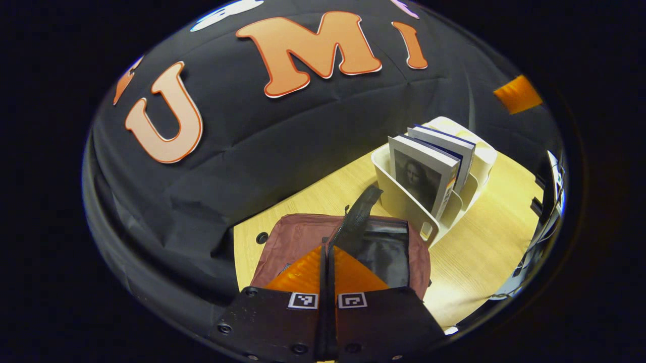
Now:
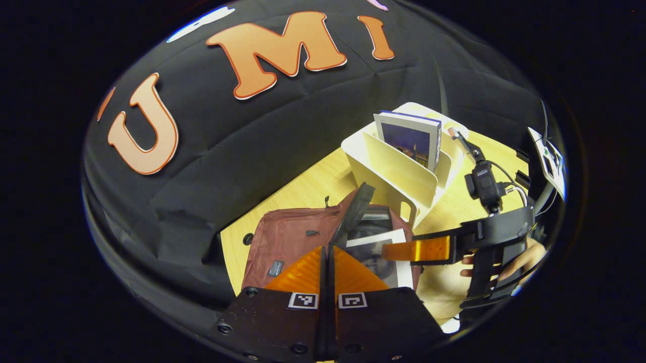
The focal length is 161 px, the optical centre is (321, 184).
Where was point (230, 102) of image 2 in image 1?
[260, 99]
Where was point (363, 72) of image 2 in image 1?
[397, 80]
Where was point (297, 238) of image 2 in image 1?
[312, 243]
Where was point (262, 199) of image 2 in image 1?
[281, 199]
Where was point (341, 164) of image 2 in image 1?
[366, 173]
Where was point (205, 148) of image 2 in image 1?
[229, 144]
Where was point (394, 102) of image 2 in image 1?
[424, 113]
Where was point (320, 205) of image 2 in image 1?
[340, 213]
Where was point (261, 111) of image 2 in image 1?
[291, 112]
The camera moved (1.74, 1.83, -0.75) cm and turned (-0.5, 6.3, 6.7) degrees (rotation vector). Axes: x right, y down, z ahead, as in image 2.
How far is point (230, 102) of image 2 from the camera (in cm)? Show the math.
Same point in image 1: (260, 99)
Lens distortion: too large to triangulate
Depth by eye ≈ 32.2 cm
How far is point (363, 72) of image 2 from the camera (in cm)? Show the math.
Same point in image 1: (397, 80)
Lens distortion: too large to triangulate
Depth by eye ≈ 43.8 cm
